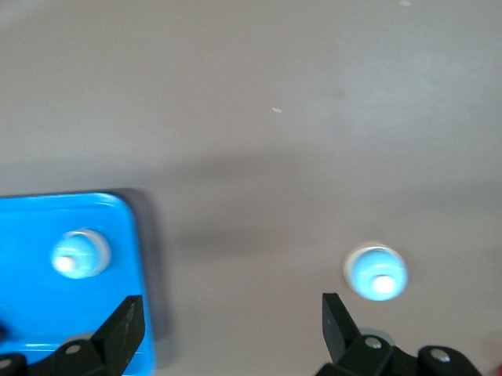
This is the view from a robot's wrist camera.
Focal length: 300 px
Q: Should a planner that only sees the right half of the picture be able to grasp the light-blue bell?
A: yes
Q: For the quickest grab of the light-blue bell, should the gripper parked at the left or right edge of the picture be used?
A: right
